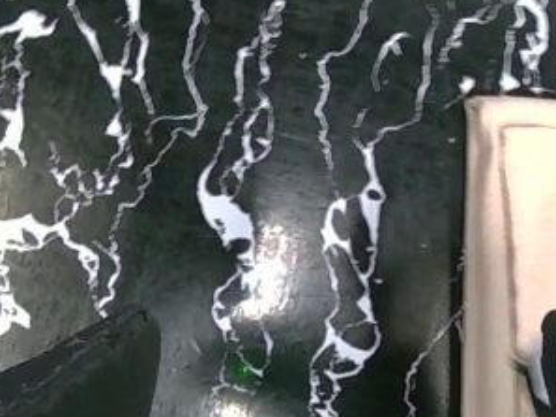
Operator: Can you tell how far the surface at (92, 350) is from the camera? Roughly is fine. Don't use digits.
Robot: twelve centimetres
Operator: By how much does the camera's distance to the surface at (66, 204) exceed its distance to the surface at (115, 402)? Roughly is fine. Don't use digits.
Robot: seventeen centimetres
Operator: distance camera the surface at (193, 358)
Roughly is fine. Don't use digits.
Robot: thirty centimetres
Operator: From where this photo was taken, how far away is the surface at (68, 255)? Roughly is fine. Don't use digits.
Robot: twenty-nine centimetres
